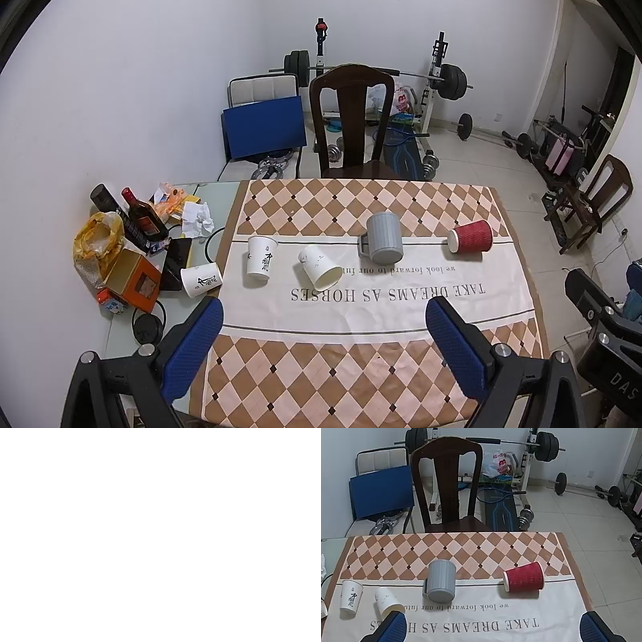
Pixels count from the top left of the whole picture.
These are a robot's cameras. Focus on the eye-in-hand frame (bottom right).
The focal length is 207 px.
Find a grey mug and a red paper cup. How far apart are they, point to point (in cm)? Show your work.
Grey mug: at (441, 580), depth ≈ 55.7 cm
Red paper cup: at (524, 577), depth ≈ 60.5 cm
Difference across the image ≈ 23.6 cm
Depth difference = 60.5 - 55.7 = 4.8 cm
Total distance = √(difference across the image² + depth difference²) = √(23.6² + 4.8²) = 24.1 cm
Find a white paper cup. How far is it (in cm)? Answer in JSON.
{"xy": [386, 601], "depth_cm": 49.9}
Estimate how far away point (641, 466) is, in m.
2.446
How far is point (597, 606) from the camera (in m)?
1.483
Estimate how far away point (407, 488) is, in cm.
132.8
